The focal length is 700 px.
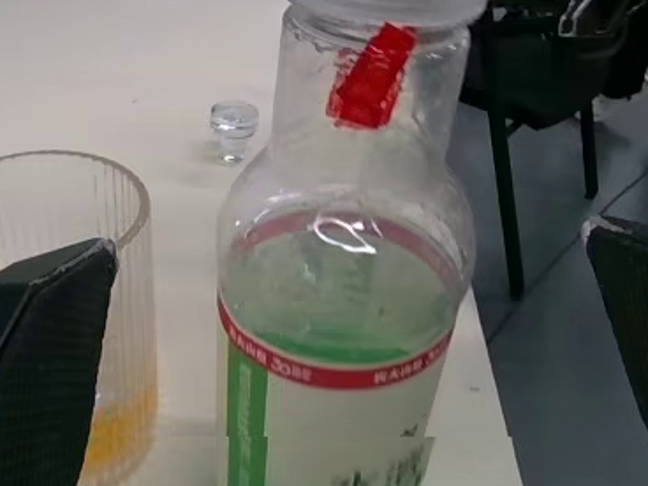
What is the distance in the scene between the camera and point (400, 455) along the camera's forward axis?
7.51 inches

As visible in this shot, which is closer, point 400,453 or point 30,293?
point 30,293

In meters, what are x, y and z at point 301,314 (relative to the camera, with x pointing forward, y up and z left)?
(0.163, -0.016, 0.005)

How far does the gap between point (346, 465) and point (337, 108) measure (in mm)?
94

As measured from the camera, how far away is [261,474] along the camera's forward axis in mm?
191

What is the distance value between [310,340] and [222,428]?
2.03 inches

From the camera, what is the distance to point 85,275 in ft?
0.28

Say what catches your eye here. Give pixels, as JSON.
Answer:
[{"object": "glass", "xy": [127, 330]}]

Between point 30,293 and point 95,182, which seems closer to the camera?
point 30,293

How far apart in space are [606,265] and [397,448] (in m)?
0.10

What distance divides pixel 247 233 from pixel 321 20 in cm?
5.4

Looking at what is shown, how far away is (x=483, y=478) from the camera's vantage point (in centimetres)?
26.6

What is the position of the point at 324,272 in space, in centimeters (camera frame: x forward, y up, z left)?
(16.2, -0.6, 0.0)

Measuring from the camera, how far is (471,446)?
0.28 m

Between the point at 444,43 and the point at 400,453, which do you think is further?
the point at 400,453

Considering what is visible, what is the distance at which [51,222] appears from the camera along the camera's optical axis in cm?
23.4

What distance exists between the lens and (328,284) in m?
0.16

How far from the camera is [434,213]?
161 mm
